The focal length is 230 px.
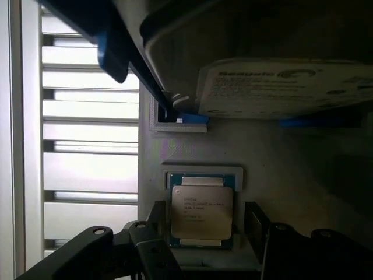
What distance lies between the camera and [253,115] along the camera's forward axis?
0.143 meters

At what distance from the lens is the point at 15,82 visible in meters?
0.174

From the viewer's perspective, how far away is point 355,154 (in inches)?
6.45

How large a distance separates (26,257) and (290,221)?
209 millimetres

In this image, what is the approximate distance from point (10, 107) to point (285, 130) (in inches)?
8.15

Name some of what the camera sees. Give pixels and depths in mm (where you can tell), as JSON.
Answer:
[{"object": "grey fixture", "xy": [192, 146], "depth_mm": 168}, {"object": "cpu", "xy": [201, 212], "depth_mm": 157}, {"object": "silver hard drive", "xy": [280, 87]}]

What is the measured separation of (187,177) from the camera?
160mm

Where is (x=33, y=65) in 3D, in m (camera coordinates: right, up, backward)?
(-0.116, 0.059, -0.173)

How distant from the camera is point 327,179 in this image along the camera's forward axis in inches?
6.55

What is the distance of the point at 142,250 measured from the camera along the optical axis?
83mm

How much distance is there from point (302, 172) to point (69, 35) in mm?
201

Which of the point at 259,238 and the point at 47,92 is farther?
the point at 47,92

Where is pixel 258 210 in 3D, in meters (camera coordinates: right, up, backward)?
(0.042, -0.039, -0.132)

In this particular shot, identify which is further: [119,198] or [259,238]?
[119,198]

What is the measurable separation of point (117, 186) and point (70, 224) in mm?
50

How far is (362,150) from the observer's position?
6.44 inches

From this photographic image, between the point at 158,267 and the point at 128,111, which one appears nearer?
the point at 158,267

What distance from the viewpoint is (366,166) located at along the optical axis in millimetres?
137
